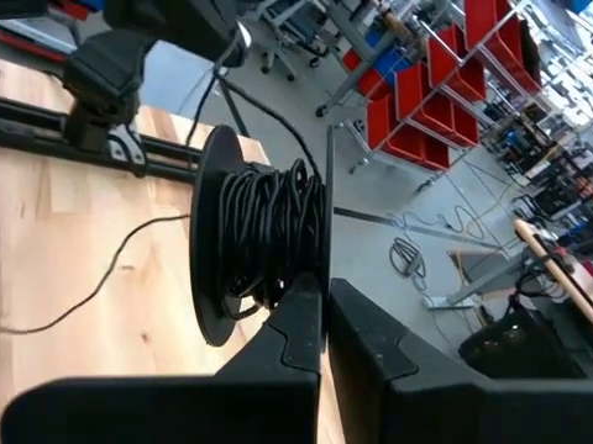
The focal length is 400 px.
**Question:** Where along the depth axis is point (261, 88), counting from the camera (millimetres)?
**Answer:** Depth: 3200 mm.

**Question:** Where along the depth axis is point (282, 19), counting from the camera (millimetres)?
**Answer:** Depth: 3309 mm.

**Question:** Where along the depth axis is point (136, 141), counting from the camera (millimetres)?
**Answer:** Depth: 588 mm.

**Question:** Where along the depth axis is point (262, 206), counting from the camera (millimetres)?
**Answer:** Depth: 125 mm.

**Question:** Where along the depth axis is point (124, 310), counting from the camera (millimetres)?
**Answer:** Depth: 456 mm.

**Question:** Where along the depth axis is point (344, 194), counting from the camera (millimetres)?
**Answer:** Depth: 2926 mm.

